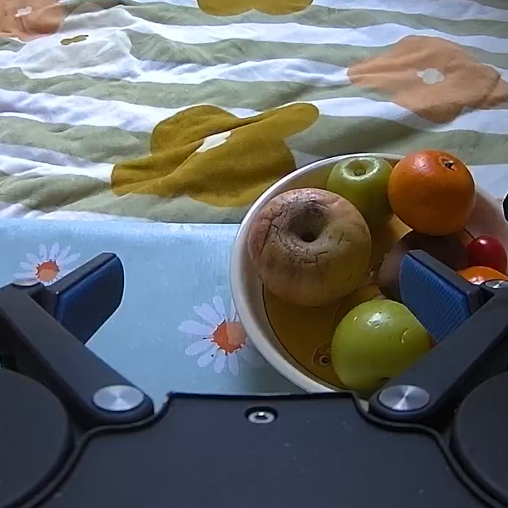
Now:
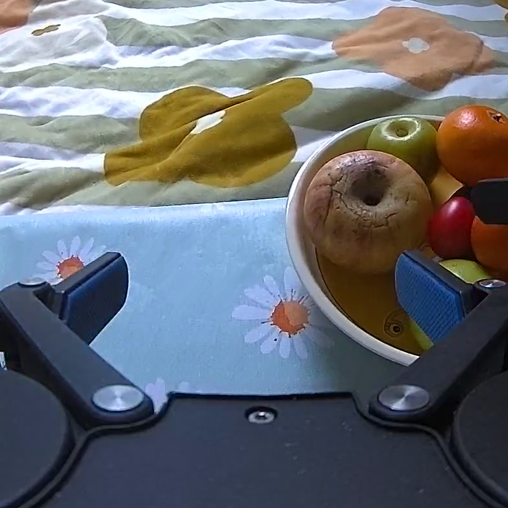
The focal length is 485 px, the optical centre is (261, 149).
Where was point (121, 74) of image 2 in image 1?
[140, 88]
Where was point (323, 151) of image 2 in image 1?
[282, 184]
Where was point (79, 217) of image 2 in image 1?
[62, 225]
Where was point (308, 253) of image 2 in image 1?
[250, 279]
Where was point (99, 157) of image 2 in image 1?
[108, 167]
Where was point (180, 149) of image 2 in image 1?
[184, 165]
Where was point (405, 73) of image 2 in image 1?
[414, 103]
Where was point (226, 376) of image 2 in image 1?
[162, 382]
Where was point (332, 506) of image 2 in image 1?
on the gripper
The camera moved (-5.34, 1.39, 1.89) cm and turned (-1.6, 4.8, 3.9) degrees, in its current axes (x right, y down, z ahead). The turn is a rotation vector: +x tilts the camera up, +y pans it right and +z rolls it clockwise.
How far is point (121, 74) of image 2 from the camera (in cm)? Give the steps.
Same point in image 1: (140, 88)
Lens distortion: too large to triangulate
Estimated depth ≈ 79.8 cm
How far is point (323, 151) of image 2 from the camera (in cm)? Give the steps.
Same point in image 1: (282, 184)
Lens distortion: small
Without the rotation = (282, 184) rotated by (1.6, -4.8, -3.9) degrees = (243, 170)
Disparity in x = 243 − 323 = -80 px
Pixels from centre = 243 − 261 = -18 px
Depth = (focal length × move right − pixels from centre × move ahead) ÷ disparity = (485 × (-5.34) − (-18) × 1.89) ÷ (-80) = (-2589.9 − (-34.02)) ÷ (-80) = -2555.88 ÷ (-80) = 31.9 cm
